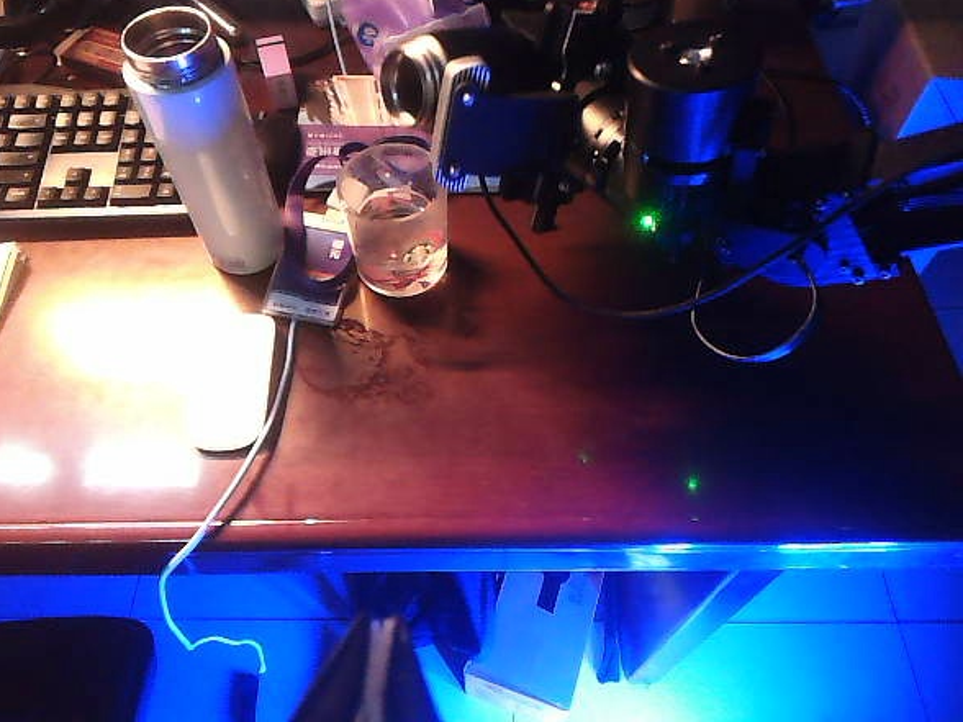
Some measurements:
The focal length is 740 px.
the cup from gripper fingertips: 0.43 meters
